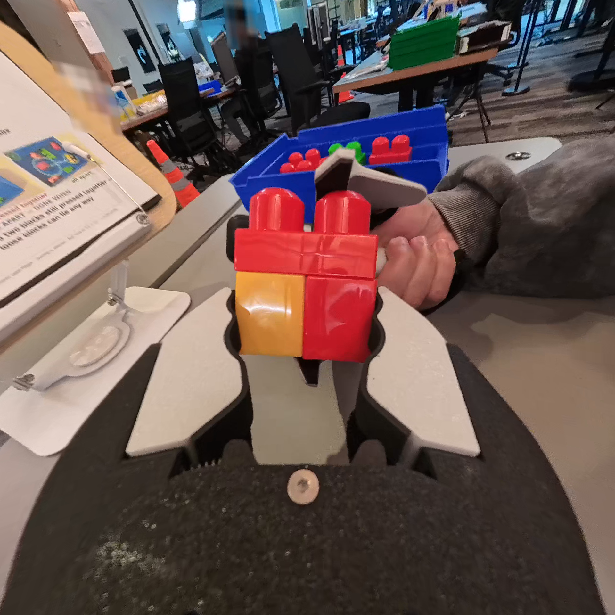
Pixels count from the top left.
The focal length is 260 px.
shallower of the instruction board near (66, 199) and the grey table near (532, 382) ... The grey table
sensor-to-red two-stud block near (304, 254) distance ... 11.6 cm
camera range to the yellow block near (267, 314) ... 11.7 cm
